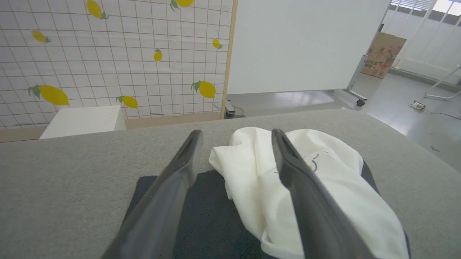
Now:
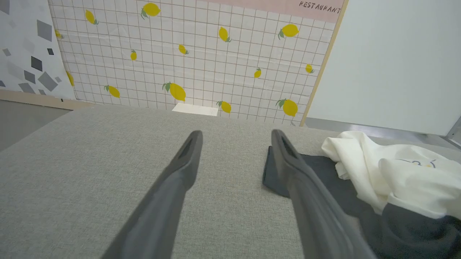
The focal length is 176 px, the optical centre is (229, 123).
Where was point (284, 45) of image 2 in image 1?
[181, 18]
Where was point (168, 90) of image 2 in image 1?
[38, 95]
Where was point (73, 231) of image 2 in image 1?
out of view
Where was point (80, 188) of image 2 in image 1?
out of view
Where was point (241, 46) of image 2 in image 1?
[126, 22]
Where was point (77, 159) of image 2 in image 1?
out of view
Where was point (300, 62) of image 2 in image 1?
[205, 37]
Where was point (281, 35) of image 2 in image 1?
[174, 5]
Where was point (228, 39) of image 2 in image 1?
[104, 15]
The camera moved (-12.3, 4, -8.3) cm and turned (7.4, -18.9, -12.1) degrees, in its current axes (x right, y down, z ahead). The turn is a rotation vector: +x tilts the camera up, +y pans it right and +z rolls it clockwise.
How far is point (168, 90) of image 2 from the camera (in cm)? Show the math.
Match in image 1: (38, 95)
Lens distortion: too large to triangulate
Depth by eye ~ 90.2 cm
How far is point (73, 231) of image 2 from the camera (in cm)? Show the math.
Match in image 1: out of view, so can't triangulate
Depth by eye ~ 16.7 cm
